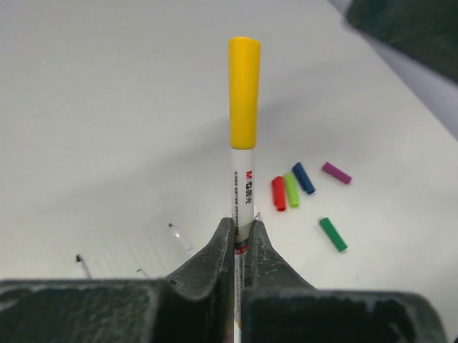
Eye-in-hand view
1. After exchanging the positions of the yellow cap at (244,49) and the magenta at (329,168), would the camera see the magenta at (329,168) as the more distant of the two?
no
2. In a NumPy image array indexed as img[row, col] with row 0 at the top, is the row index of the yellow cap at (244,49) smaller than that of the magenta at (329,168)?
yes
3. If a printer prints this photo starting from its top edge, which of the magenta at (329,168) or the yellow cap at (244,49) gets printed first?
the yellow cap
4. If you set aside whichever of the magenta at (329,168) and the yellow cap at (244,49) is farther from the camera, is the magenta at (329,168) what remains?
no
